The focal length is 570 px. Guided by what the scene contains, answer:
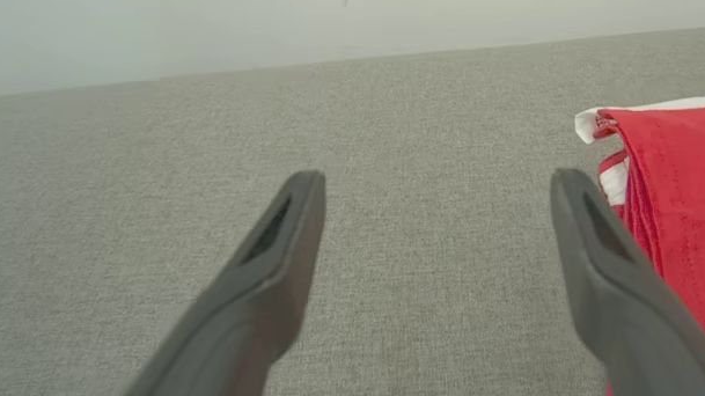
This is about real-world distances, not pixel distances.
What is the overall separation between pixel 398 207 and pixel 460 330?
78mm

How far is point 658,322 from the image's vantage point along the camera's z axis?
7.0 centimetres

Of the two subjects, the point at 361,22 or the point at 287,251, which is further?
the point at 361,22

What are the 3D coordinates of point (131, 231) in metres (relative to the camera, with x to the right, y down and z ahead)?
(-0.111, 0.016, 0.317)

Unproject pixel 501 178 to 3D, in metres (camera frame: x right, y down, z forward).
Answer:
(0.078, -0.009, 0.294)

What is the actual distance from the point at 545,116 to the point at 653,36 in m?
0.169

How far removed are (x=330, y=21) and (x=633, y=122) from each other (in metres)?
0.443

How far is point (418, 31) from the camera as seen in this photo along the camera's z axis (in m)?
0.591

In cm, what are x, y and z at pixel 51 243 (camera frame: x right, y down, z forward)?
(-15.1, 2.2, 32.3)

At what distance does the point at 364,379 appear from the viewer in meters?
0.230

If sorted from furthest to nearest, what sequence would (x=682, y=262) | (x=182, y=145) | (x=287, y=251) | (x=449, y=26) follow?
(x=449, y=26) → (x=182, y=145) → (x=682, y=262) → (x=287, y=251)

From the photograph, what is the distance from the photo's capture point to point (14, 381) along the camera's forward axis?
0.864ft

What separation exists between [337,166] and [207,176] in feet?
0.243

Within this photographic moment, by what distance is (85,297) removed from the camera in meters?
0.288

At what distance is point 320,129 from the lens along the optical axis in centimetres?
36.4

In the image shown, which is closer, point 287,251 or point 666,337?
point 666,337

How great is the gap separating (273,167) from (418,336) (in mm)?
143

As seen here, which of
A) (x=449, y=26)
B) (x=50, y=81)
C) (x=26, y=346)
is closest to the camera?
(x=26, y=346)

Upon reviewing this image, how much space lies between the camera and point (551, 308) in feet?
0.762

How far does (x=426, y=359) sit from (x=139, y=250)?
6.14 inches

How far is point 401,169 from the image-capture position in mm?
315

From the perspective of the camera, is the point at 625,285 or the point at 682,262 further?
the point at 682,262

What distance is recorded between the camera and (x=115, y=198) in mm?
343
